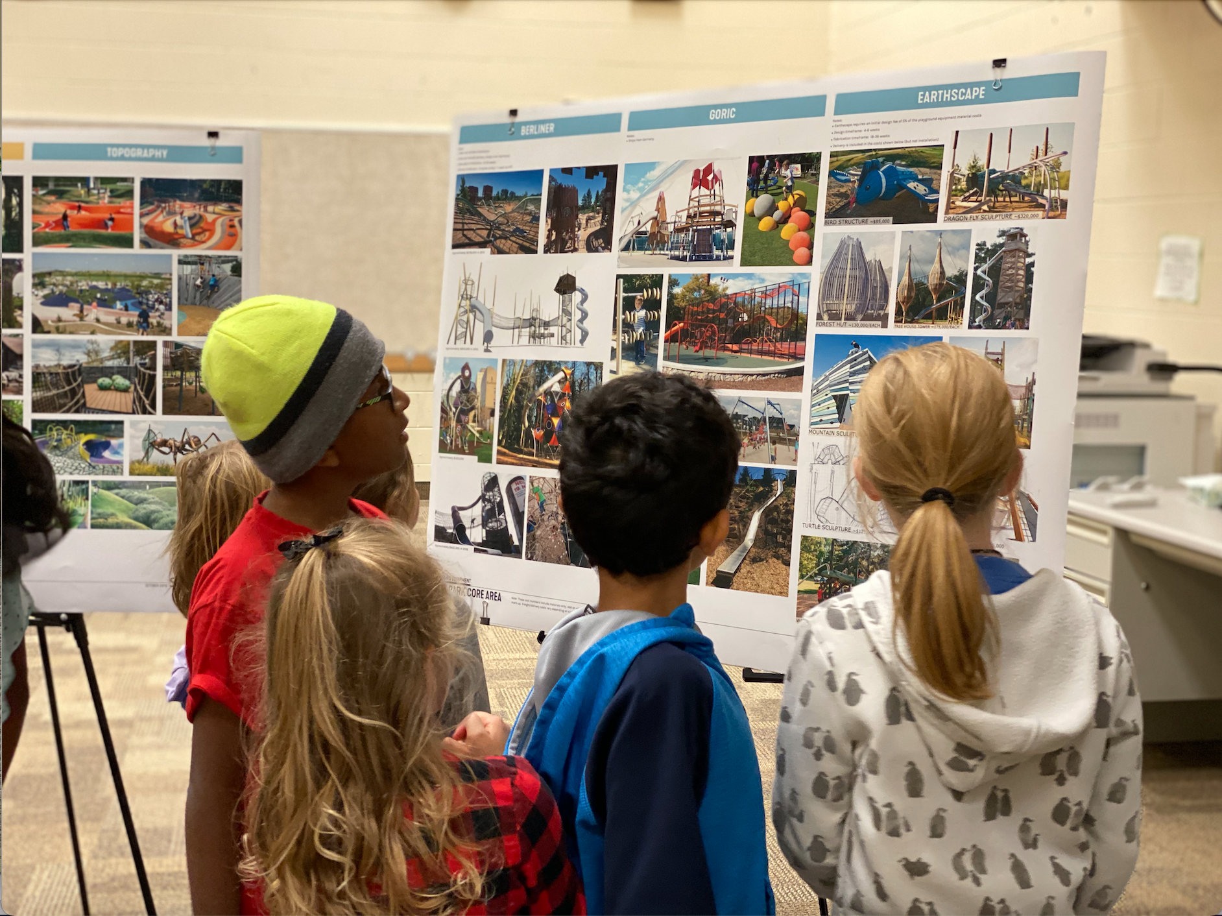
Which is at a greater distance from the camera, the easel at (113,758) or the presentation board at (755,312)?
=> The easel
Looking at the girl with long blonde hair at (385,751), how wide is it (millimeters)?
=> 282 mm
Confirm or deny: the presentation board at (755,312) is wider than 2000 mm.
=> No
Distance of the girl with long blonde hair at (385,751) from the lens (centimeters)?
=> 171.2 cm
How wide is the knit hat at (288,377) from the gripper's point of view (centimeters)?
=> 20.3 cm
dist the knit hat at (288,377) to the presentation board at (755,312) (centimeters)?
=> 70.8 cm
